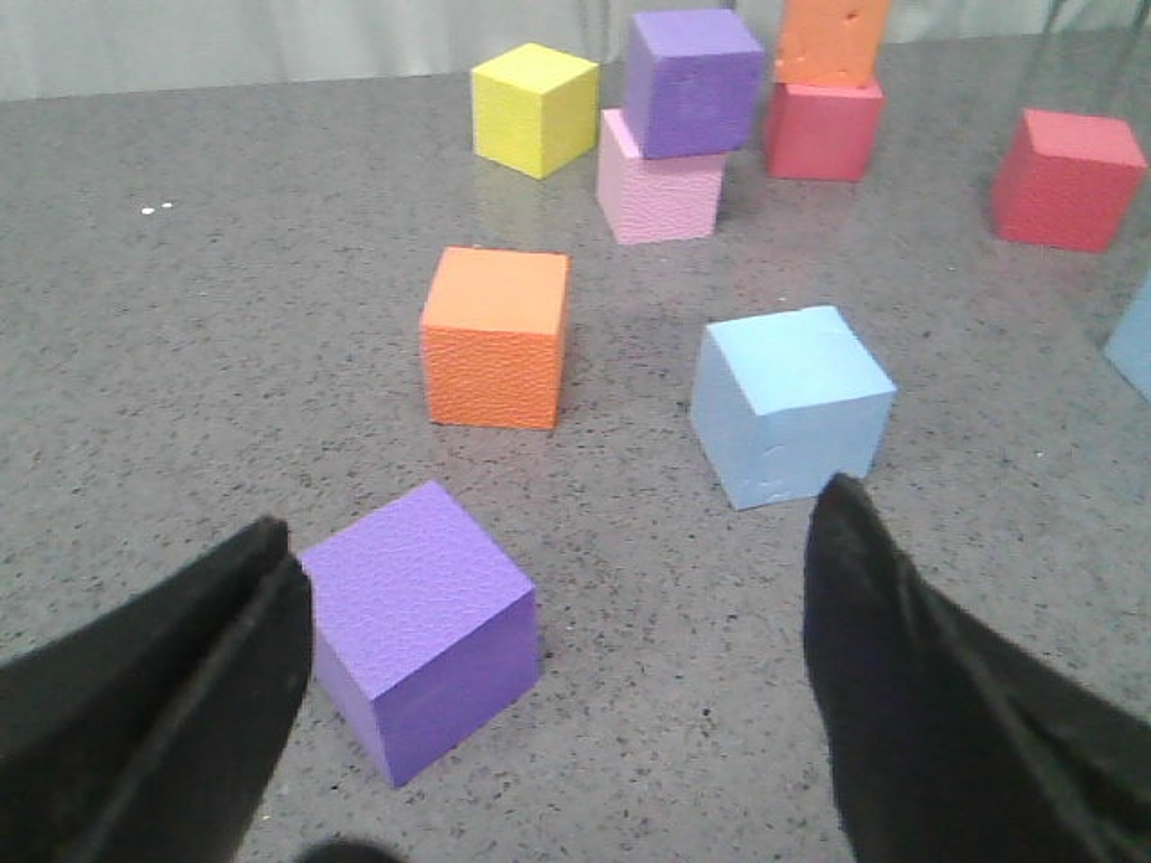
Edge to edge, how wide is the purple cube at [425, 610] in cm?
I'd put it at 7.7cm.
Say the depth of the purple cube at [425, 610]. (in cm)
The camera is 27.4cm from the purple cube at [425, 610].
